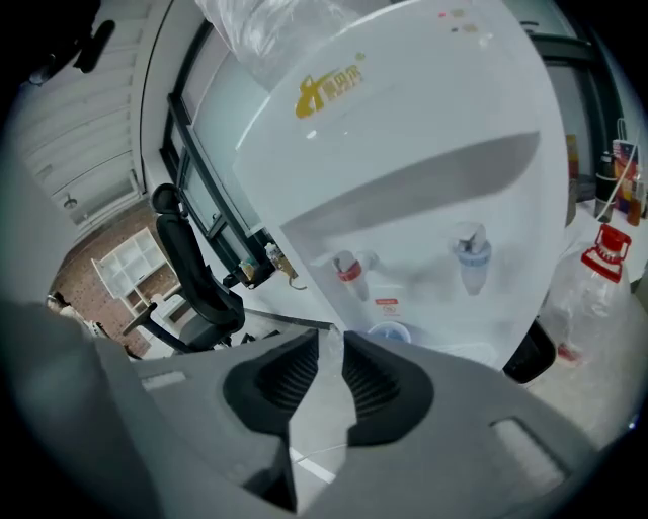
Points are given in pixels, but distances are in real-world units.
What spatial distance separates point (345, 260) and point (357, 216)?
1.78 inches

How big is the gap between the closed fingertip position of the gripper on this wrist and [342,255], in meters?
0.070

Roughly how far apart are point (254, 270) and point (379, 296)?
1475 mm

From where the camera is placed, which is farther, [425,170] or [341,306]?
[341,306]

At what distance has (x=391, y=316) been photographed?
0.748 ft

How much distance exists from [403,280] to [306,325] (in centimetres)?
105.4

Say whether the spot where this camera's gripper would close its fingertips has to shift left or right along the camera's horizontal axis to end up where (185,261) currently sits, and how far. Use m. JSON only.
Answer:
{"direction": "left", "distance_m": 0.678}

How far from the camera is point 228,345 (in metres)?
0.819

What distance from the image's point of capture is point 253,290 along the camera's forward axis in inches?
48.40

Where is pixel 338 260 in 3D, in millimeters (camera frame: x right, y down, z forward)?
(11, 4, 145)

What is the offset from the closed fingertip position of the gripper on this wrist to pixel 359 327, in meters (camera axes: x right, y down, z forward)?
(0.068, 0.078, 0.154)

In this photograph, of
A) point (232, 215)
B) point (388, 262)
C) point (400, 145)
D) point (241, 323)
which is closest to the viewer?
point (400, 145)

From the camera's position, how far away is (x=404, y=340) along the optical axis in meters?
0.200

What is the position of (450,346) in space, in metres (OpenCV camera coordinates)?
(0.204, 0.148, 0.189)

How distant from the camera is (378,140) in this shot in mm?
83

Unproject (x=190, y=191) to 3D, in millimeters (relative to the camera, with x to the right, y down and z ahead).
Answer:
(-1749, -840, 1494)

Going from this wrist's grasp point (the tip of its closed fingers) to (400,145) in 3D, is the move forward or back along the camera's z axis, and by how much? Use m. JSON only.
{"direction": "back", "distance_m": 0.027}

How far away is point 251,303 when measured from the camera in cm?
151.6

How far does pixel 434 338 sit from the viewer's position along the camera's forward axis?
0.202m

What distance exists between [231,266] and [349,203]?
2356mm

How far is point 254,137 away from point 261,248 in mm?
1424

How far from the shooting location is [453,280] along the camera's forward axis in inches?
5.49

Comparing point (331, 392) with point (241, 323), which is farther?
point (241, 323)

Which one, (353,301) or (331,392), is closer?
(353,301)

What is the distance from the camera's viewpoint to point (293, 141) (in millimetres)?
108

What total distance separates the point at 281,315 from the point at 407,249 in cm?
126.4

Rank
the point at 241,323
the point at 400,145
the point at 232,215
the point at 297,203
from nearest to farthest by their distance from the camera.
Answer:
1. the point at 400,145
2. the point at 297,203
3. the point at 241,323
4. the point at 232,215
